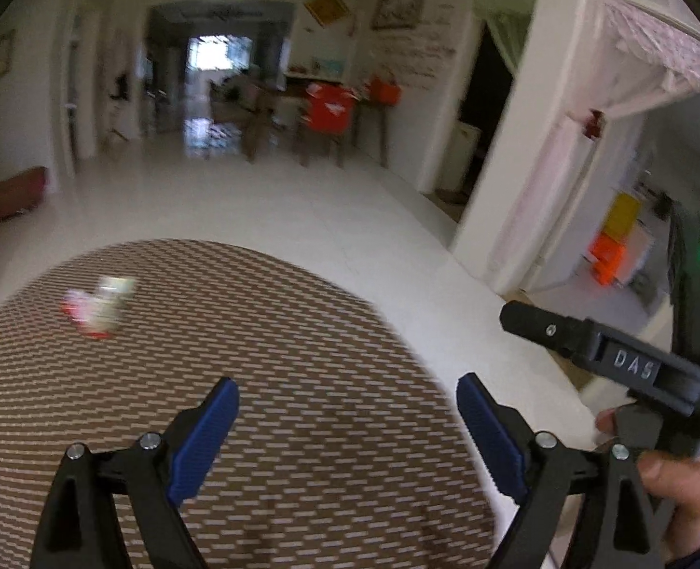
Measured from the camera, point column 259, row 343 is 24cm away.
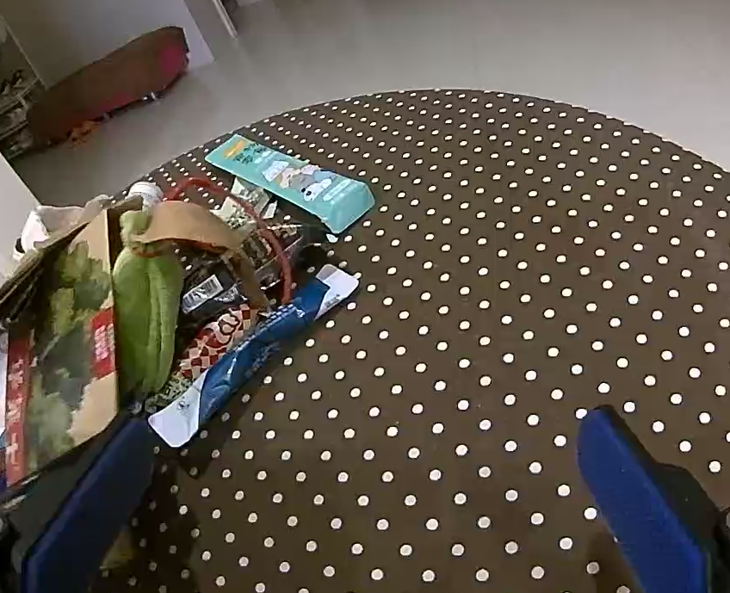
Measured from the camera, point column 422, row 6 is 241cm away.
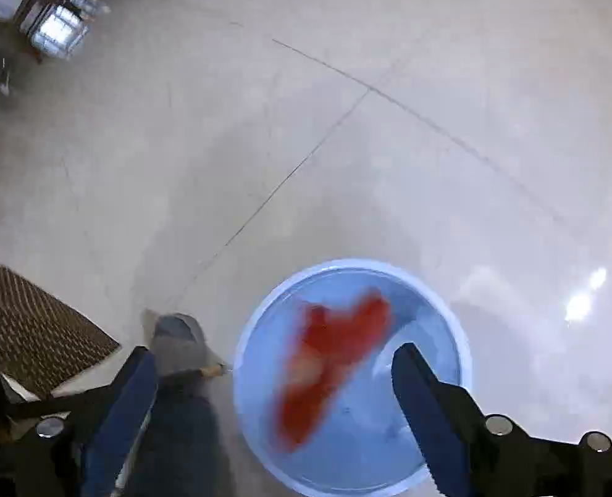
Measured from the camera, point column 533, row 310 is 56cm away.
